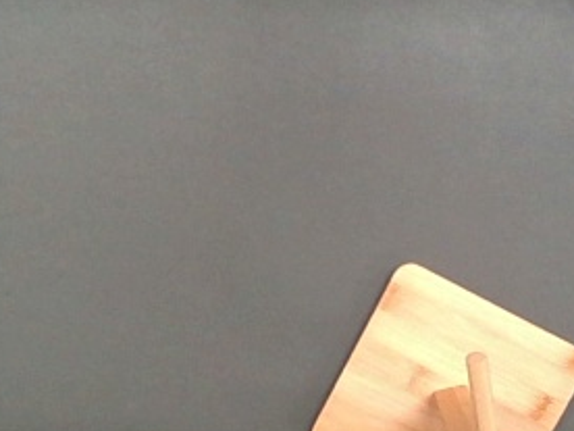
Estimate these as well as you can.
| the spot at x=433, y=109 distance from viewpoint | 23.6 inches |
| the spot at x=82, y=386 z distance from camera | 24.6 inches |
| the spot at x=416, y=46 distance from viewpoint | 23.6 inches |
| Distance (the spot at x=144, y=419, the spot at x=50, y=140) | 8.9 inches |
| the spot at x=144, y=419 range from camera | 24.5 inches |
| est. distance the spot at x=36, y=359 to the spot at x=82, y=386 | 1.6 inches |
